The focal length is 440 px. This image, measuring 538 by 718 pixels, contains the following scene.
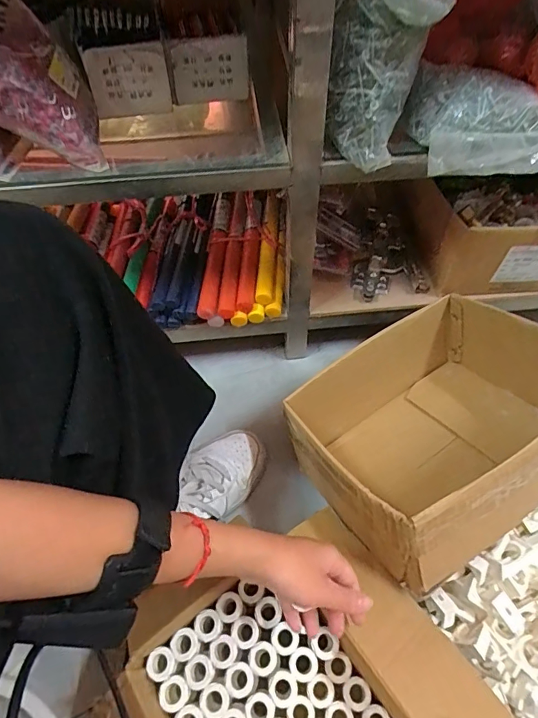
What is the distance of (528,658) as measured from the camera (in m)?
0.434

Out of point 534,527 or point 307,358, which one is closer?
point 534,527

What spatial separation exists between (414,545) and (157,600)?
0.236m

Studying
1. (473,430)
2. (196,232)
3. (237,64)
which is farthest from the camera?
(196,232)

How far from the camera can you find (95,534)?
240 millimetres

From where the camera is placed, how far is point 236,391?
67.5cm

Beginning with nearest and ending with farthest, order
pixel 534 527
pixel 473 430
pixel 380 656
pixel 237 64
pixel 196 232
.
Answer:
pixel 380 656 → pixel 237 64 → pixel 534 527 → pixel 473 430 → pixel 196 232

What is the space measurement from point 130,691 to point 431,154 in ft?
1.748

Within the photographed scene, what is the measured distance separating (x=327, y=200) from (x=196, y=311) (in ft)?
0.796

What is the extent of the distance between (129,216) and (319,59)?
39.3cm

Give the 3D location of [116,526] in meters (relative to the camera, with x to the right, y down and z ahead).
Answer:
(-0.086, 0.095, 0.250)

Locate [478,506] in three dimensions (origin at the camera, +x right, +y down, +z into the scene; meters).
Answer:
(0.187, 0.131, 0.390)

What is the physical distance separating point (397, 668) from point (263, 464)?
0.264m

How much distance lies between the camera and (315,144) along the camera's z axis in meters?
0.396

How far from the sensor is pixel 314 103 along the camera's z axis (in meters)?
0.370

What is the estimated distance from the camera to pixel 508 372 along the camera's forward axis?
574 mm

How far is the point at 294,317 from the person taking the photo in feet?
1.988

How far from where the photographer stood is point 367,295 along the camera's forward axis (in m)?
0.608

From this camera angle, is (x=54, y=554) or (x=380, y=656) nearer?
(x=54, y=554)

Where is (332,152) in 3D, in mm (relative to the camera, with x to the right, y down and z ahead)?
(61, -195, 407)

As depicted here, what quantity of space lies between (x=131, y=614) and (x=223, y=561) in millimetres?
65

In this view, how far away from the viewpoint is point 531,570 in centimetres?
47.0

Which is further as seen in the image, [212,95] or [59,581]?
[212,95]
